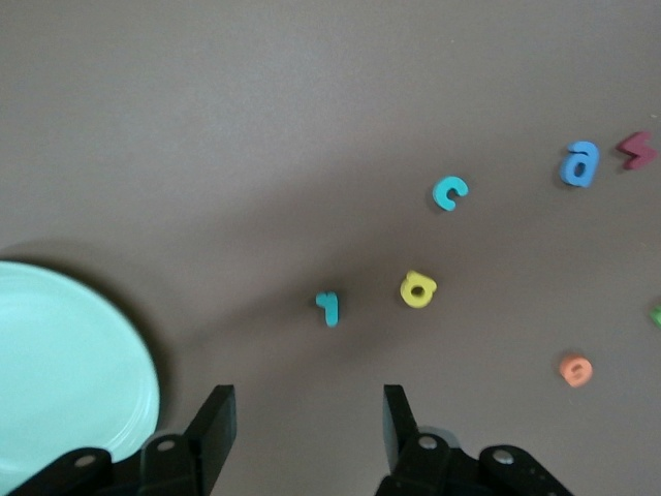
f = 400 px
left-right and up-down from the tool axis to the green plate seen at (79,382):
left by 18.2 cm and down by 4.8 cm
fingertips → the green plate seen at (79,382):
22.9 cm
